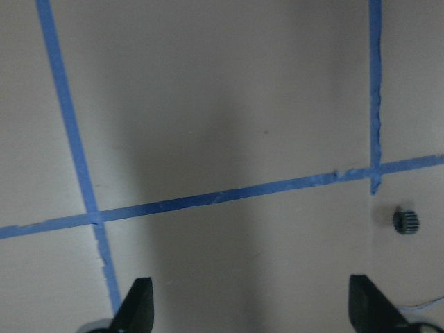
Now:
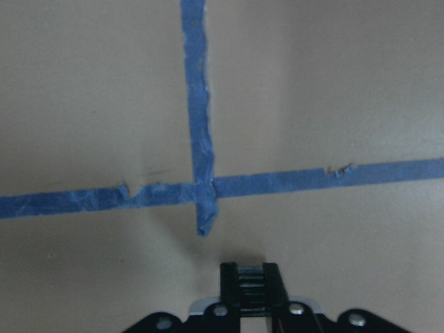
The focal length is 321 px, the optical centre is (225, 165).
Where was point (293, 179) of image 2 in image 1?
[420, 162]
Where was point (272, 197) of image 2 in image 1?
[409, 172]
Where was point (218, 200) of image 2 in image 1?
[382, 175]
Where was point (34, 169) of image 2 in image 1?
[295, 166]
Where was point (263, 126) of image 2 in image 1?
[406, 136]
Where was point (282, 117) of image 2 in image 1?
[415, 130]
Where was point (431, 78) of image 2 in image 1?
out of view
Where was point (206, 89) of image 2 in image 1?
[379, 120]
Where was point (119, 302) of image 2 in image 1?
[329, 233]
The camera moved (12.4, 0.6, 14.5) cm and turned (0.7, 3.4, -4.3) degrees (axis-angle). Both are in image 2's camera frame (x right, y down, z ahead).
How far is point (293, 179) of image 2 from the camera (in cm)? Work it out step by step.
In image 1: (420, 162)
Lens distortion: small
Corrected for the turn = (420, 162) rotated by (-0.7, -3.4, 4.3) degrees = (394, 179)
Shift in x = 394 - 293 = 101 px
Pixels from centre = 394 - 225 = 169 px
Depth = (focal length * move right - pixels from centre * move ahead) / shift = (321 * 12.4 - 169 * 14.5) / 101 = (3980.4 - 2450.5) / 101 = 1529.9 / 101 = 15.1 cm
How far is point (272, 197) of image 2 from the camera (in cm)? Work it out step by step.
In image 1: (409, 172)
Lens distortion: small
Corrected for the turn = (409, 172) rotated by (-0.7, -3.4, 4.3) degrees = (383, 188)
Shift in x = 383 - 272 = 111 px
Pixels from centre = 383 - 225 = 158 px
Depth = (focal length * move right - pixels from centre * move ahead) / shift = (321 * 12.4 - 158 * 14.5) / 111 = (3980.4 - 2291) / 111 = 1689.4 / 111 = 15.2 cm
